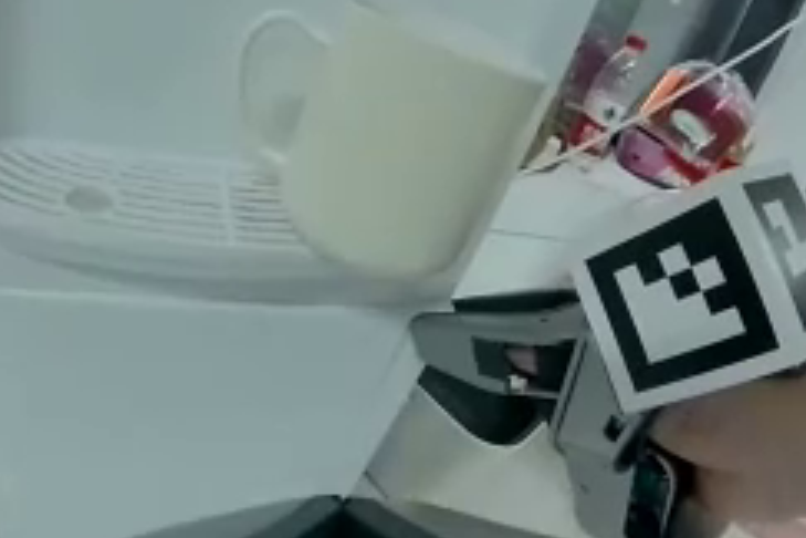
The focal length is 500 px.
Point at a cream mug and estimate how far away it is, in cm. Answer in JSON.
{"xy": [399, 134], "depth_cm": 15.9}
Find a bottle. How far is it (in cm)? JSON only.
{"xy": [615, 94], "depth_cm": 71.0}
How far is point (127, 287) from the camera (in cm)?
21.8
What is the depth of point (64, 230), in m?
0.174
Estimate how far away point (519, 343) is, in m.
0.214
